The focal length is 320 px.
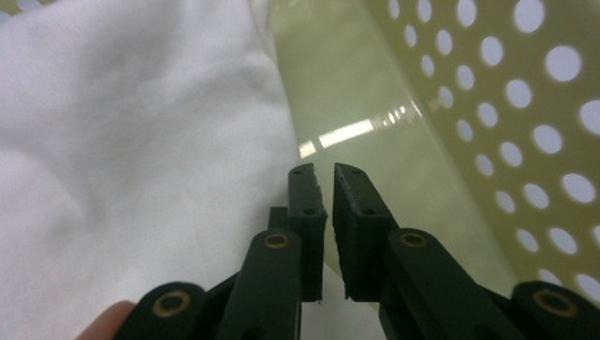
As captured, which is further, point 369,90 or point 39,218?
point 369,90

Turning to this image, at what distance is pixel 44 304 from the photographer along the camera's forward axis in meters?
0.11

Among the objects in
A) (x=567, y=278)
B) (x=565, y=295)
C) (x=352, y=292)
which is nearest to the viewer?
(x=565, y=295)

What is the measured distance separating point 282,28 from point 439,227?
12.0 cm

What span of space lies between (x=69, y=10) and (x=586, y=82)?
13.9 centimetres

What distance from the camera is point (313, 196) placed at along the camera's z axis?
0.08 m

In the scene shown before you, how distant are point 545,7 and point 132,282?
0.489ft

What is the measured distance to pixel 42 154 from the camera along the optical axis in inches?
3.91

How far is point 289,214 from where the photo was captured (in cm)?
7.7

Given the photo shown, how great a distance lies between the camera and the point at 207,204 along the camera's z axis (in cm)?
11.3

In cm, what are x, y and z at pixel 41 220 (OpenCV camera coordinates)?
(-8.5, 1.6, 10.2)

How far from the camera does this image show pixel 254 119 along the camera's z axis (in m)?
0.11

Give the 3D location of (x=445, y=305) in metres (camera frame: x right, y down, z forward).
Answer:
(0.024, 0.023, 0.052)

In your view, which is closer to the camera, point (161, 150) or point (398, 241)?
point (398, 241)

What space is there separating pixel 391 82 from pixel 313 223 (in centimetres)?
9.9

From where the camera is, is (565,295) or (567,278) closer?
(565,295)

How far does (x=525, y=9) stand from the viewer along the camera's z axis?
7.9 cm

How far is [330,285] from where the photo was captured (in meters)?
0.12

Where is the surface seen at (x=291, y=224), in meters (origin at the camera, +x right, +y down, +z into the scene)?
(-0.002, 0.013, 0.076)

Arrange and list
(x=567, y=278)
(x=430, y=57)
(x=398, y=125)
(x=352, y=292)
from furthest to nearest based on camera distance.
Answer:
(x=398, y=125), (x=430, y=57), (x=567, y=278), (x=352, y=292)

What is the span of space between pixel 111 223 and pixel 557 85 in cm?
14.2

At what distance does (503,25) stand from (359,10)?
8.5 centimetres

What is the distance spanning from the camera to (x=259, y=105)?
10.9 cm
